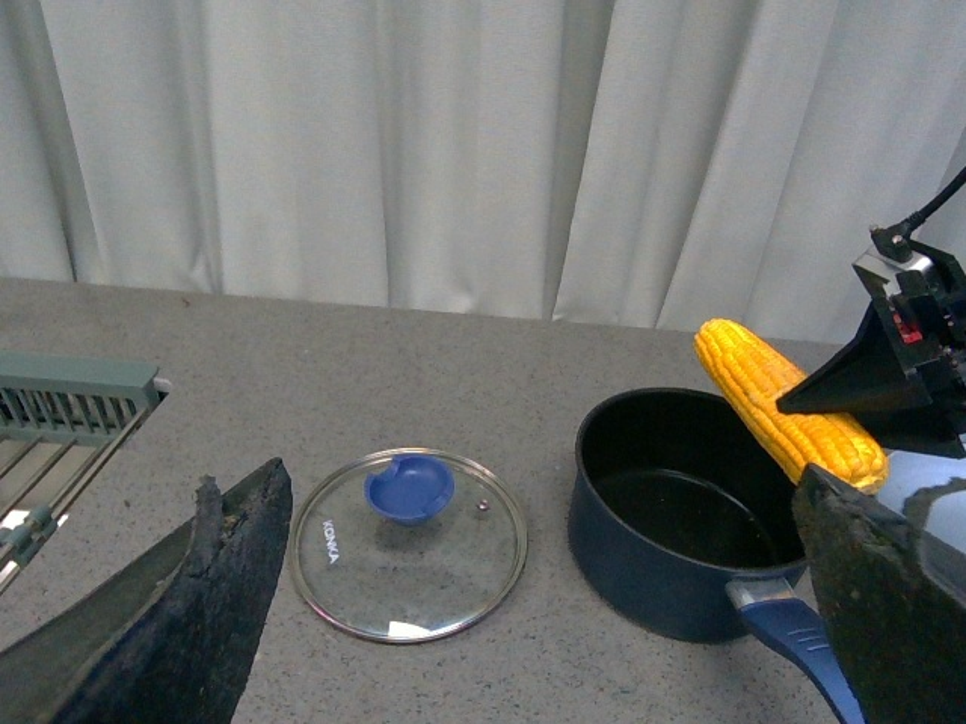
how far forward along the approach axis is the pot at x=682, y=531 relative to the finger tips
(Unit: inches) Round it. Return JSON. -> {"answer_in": 10}
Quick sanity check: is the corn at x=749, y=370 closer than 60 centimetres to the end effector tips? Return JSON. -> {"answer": true}
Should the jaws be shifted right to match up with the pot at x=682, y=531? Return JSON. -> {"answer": true}
